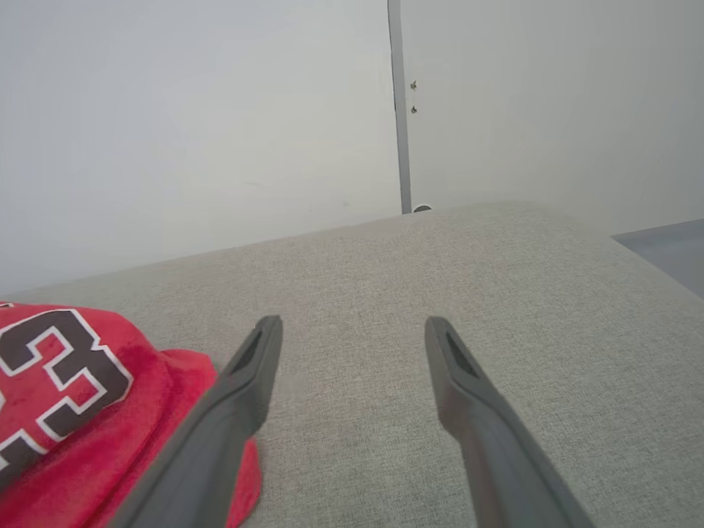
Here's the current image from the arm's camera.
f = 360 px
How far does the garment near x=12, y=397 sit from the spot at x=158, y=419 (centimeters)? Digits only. 6.9
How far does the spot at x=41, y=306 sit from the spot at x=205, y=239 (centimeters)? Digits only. 45.1
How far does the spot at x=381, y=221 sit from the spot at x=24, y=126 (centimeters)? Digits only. 53.1
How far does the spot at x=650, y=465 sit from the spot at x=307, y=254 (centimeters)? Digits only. 31.4
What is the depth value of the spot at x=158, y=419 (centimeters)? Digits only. 20.0
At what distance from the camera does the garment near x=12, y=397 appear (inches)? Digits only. 6.8
